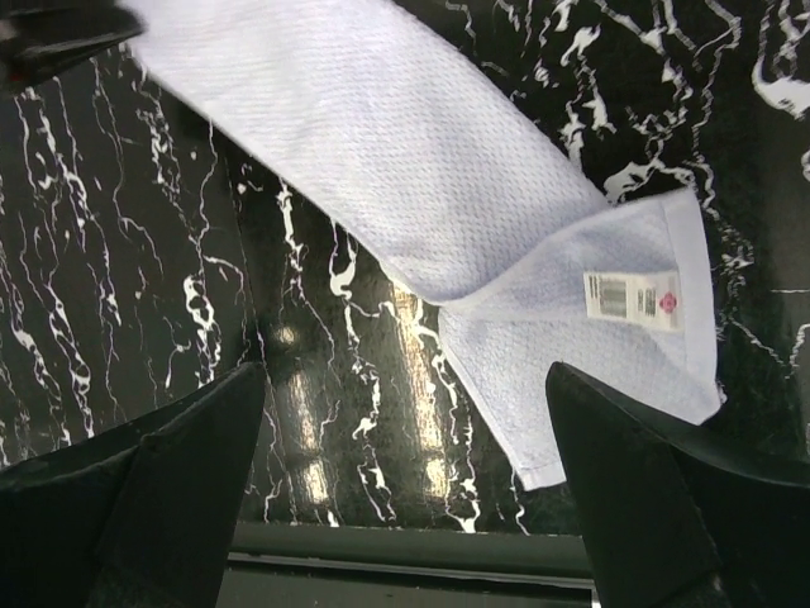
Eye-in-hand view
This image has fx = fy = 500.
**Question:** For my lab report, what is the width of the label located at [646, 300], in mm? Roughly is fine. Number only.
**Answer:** 26

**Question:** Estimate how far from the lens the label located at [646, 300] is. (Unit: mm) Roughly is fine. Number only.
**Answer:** 255

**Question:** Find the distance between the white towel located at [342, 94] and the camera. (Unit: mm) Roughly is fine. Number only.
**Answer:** 288

